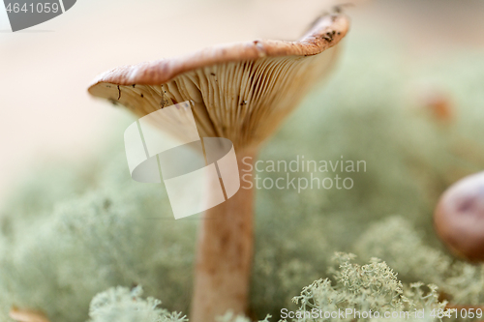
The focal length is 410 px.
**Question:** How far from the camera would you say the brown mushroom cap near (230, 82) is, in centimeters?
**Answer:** about 9.0 centimeters

